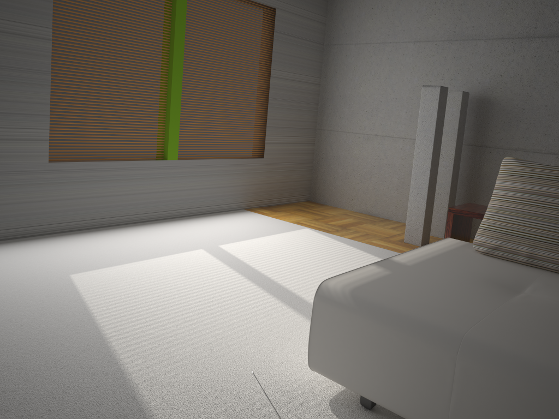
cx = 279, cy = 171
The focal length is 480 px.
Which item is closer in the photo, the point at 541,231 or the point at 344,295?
the point at 344,295

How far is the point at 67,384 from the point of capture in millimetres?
2144

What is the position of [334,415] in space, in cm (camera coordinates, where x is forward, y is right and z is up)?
(208, 24, -106)

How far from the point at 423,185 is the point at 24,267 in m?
3.75

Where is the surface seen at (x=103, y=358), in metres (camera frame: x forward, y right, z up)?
(2.39, -0.87, -0.93)

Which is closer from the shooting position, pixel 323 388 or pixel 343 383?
pixel 343 383

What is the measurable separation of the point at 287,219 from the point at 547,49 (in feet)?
11.2

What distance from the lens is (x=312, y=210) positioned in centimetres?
659

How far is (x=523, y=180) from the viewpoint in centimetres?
298

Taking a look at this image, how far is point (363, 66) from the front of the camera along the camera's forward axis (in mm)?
6590

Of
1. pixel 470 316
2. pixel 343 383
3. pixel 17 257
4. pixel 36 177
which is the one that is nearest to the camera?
pixel 470 316

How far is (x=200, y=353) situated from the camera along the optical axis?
8.26 feet

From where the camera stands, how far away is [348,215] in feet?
21.1

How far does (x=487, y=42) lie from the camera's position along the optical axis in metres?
5.51

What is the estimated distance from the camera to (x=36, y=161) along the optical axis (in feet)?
13.9

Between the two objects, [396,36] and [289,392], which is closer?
[289,392]

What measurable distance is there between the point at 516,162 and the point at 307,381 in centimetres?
192

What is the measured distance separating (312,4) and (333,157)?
216 centimetres

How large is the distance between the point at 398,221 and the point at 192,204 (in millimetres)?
2682

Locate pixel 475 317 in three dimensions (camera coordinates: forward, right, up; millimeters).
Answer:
(1965, 797, -596)

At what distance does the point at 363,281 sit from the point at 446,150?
11.9ft

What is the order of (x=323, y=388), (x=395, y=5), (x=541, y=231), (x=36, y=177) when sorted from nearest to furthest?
(x=323, y=388)
(x=541, y=231)
(x=36, y=177)
(x=395, y=5)

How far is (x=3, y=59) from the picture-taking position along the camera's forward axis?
3919 mm
